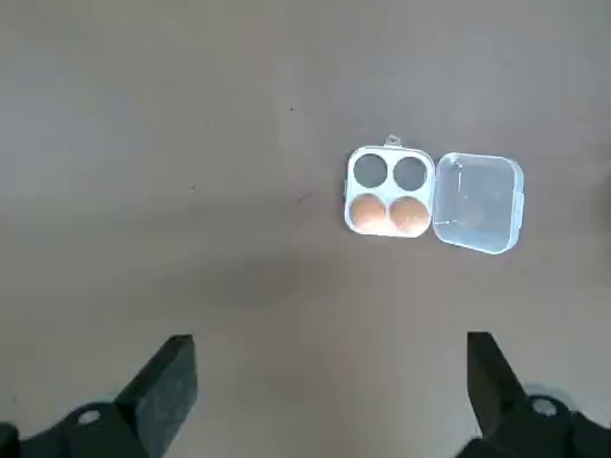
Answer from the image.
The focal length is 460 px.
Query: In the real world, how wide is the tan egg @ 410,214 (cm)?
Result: About 4.8 cm.
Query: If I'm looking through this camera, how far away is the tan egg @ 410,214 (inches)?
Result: 20.7 in from the camera.
